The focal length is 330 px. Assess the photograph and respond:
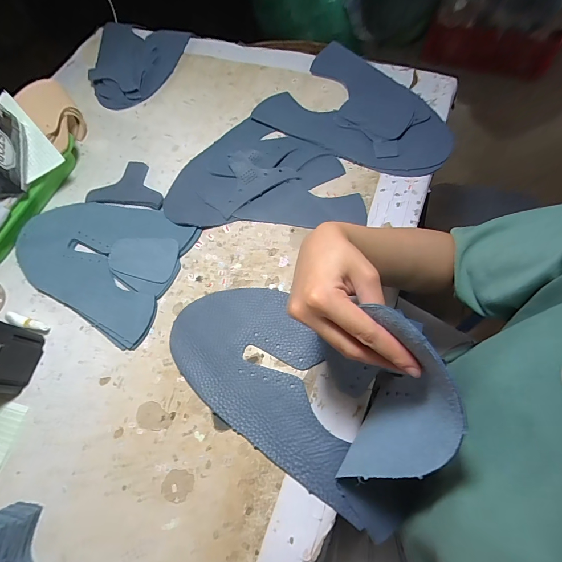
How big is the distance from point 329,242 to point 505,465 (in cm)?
19.5

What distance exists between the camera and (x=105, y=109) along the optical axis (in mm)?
595

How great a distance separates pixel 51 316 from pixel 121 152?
287 mm

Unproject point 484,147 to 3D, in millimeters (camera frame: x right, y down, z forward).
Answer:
(911, -595, 1478)

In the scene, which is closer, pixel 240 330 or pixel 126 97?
pixel 240 330

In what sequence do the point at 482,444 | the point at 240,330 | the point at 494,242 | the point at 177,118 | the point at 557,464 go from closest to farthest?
the point at 557,464 < the point at 482,444 < the point at 494,242 < the point at 240,330 < the point at 177,118

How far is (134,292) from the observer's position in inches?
17.07

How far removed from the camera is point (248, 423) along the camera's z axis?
1.194ft

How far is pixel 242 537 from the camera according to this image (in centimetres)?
32.5

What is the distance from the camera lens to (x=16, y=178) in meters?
0.450

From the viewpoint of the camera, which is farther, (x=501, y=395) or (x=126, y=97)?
(x=126, y=97)

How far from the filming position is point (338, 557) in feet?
1.522

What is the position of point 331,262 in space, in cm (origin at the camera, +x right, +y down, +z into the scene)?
(3.7, -1.4, 24.5)

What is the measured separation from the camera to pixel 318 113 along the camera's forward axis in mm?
524

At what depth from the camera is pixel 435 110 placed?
1.647 ft

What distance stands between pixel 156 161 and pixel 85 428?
394 mm

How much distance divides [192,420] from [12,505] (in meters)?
0.202

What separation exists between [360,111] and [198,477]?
525mm

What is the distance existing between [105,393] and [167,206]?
0.264 m

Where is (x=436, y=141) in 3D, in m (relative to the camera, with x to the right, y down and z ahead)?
(0.226, -0.203, 0.478)

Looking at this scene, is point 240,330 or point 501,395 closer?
point 501,395

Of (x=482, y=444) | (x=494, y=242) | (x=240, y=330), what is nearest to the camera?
(x=482, y=444)

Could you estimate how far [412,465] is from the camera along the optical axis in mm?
247
